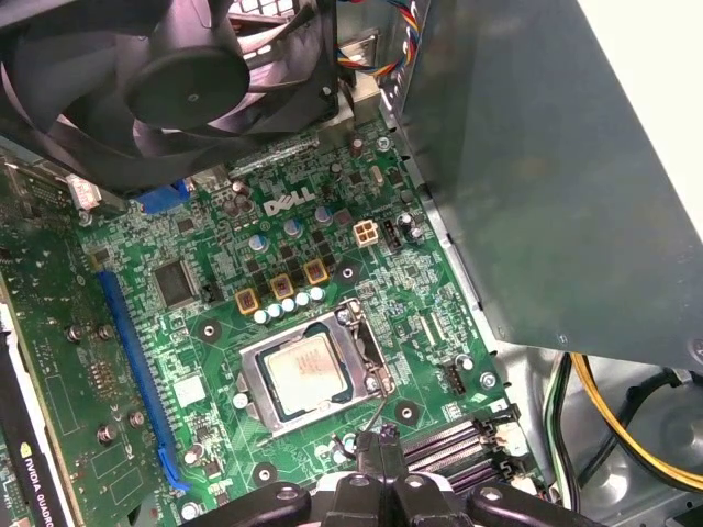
(1) What's the distance from my viewpoint to the motherboard seen at (209, 328)? Report lengths in cm. Number only.
Solution: 21.8
(2) Estimate how far from the lens the cpu seen at (303, 373) is. Report lengths in cm. Number only.
Solution: 21.0
(3) I'm trying to figure out if pixel (35, 370) or pixel (203, 26) is closer to the camera. Which?
Solution: pixel (203, 26)
(4) Is the camera more than 27 cm away from pixel (185, 79)? (Y/N)
Solution: N.
